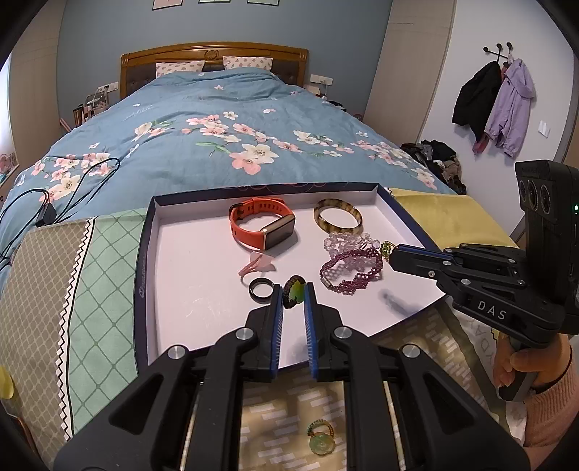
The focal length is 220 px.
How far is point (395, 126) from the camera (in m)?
1.897
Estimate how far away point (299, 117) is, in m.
0.949
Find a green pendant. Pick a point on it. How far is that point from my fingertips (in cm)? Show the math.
Where the fingertips would meet: pixel (291, 291), depth: about 13.1 cm
Green pendant: pixel (294, 292), depth: about 12.5 cm
Forward = object depth - fingertip depth = 12.5 - 13.1 = -0.6 cm
Right of the fingertips: about 0.1 cm
Down from the fingertips: about -0.1 cm
Distance = sqrt(forward^2 + right^2 + down^2) = sqrt((-0.6)^2 + 0.1^2 + (-0.1)^2) = 0.6 cm
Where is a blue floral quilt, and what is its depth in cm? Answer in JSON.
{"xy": [217, 120], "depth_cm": 64.5}
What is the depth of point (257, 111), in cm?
93.4
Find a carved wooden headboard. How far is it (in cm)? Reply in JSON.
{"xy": [214, 54], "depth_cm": 139.6}
